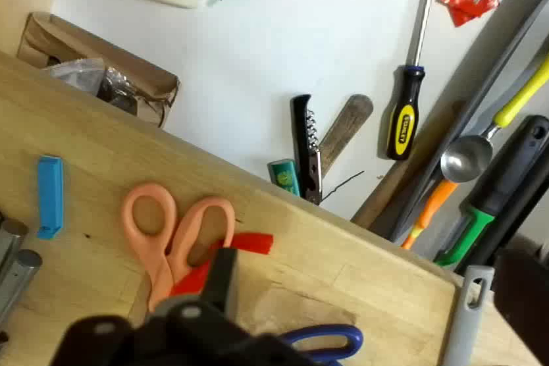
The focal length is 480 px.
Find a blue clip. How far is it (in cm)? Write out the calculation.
Position in the image: (50, 166)
Endpoints: (50, 239), (51, 156)
Size in pixels = √((51 - 50)² + (239 - 156)²) = 83 px
Real size ≈ 6.4 cm
Distance = focal length × real size / size in pixels = 480 × 6.4 / 83 = 37.0 cm
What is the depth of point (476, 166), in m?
0.479
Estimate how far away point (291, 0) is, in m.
0.473
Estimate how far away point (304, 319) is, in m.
0.383
